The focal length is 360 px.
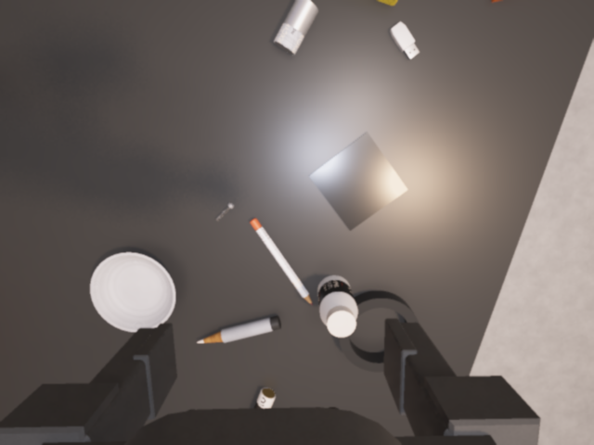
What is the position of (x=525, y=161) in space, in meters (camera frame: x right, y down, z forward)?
(0.269, -0.072, 0.429)

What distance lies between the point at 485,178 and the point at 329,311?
9.66 inches

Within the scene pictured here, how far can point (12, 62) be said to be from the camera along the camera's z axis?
0.41 meters

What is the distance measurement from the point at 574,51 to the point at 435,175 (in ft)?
0.65

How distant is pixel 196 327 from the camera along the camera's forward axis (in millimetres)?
479

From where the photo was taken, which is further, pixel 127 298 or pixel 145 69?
pixel 127 298

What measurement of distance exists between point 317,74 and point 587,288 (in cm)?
132.7

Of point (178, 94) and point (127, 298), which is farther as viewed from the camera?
point (127, 298)

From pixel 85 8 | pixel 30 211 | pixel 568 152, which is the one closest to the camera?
pixel 85 8

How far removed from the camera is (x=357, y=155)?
42.7cm

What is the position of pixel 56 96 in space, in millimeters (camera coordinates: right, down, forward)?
(-276, -144, 418)

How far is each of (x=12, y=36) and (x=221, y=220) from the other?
305mm

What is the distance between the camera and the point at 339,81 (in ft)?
1.35

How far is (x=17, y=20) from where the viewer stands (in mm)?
401

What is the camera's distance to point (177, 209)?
0.45 metres

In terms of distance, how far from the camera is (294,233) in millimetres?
450

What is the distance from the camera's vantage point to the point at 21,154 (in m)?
0.43
